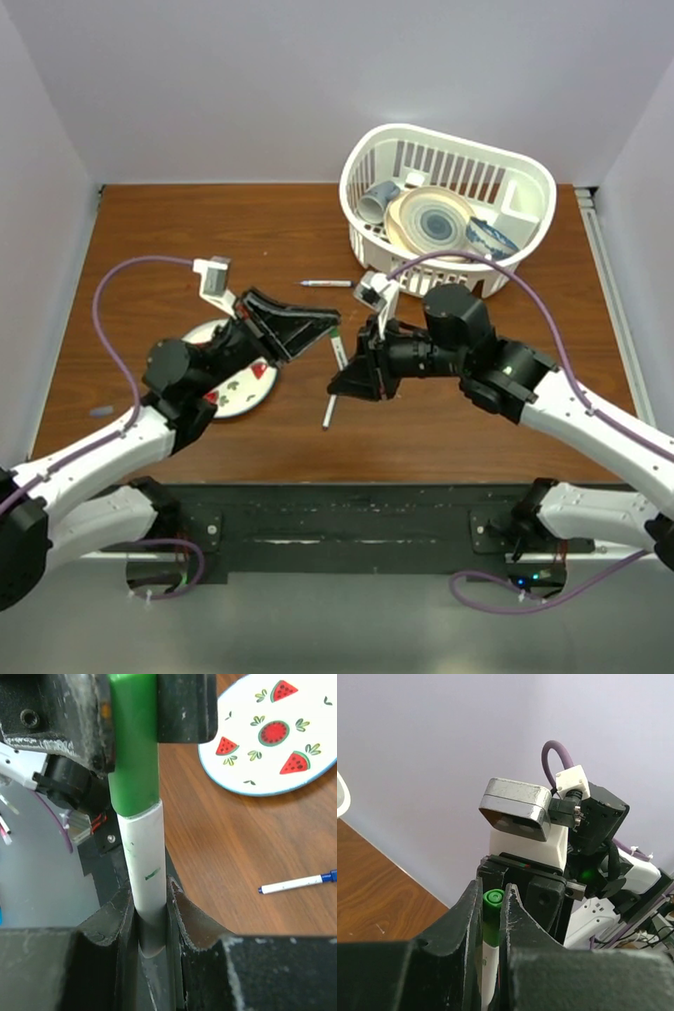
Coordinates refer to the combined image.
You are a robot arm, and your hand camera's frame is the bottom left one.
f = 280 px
In the comparison between the green cap seen at [133, 751] and the white barrel seen at [144, 863], the closer to the camera is the green cap.
Comparing the point at [192, 788] with the point at [56, 836], the object at greater depth is the point at [56, 836].
The green cap seen at [133, 751] and the point at [111, 812] are 0.444 m apart.
In this image, the depth of the point at [90, 986] is roughly 0.047 m.
In this photo, of the point at [30, 991] and the point at [96, 837], the more distant one is the point at [96, 837].
The white barrel seen at [144, 863] lies at a distance from the point at [56, 836] of about 0.520 m.
distance from the point at [269, 834] to the point at [192, 788] is roughly 0.142 m
distance from the point at [90, 986] to the point at [30, 991] is roughly 0.020 m
